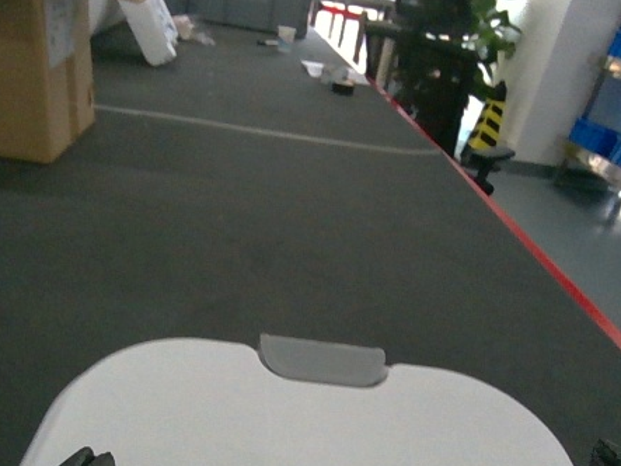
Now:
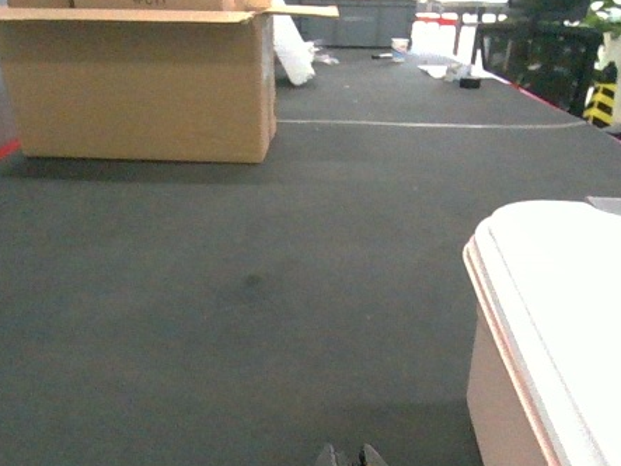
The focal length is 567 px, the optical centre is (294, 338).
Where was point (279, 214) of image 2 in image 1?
[31, 240]
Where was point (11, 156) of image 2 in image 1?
out of view
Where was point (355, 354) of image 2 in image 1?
out of view
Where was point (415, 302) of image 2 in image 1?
hidden
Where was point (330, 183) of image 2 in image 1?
[121, 200]
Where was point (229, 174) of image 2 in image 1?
out of view
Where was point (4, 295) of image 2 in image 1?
out of view
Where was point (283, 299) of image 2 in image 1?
out of view
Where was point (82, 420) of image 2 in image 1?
out of view
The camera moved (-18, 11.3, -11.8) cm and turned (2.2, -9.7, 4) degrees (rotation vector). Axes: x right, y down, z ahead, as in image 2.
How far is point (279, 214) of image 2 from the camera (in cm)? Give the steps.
Match in image 1: (31, 240)
Lens distortion: small
Without the rotation = (31, 240) rotated by (-2.2, 9.7, -4) degrees = (136, 282)
Parallax in x = 136 - 279 = -143 px
Pixels from centre = 136 - 294 = -158 px
Depth = (focal length * move right - pixels from centre * move ahead) / parallax = (567 * (-18) - (-158) * (-11.8)) / (-143) = (-10206 - 1864.4) / (-143) = -12070.4 / (-143) = 84.4 cm
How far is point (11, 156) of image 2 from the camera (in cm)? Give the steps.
Match in image 1: out of view, so can't triangulate
Depth by eye: about 106.4 cm
